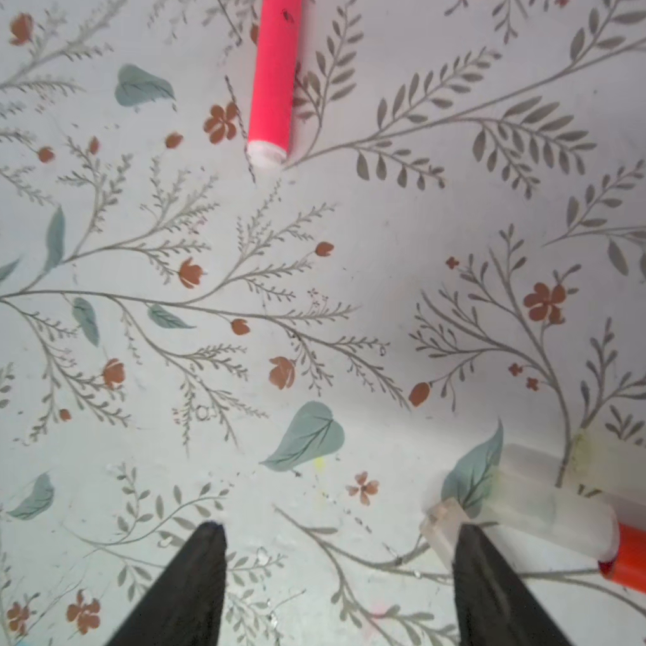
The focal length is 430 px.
> If the photo were cut along a vertical line running between the pen caps at (552, 508) and the pink pen at (276, 47), which piece would hold the pink pen at (276, 47), the left or right one?
Left.
> Drawing a vertical line through the pink pen at (276, 47), how many of the pen caps at (552, 508) and the pink pen at (276, 47) lie strictly to its right in the picture: none or one?
One.
> If paint floods the photo upward from the bottom, does the pen caps at (552, 508) stay clear of it longer than the pink pen at (276, 47)?
No.
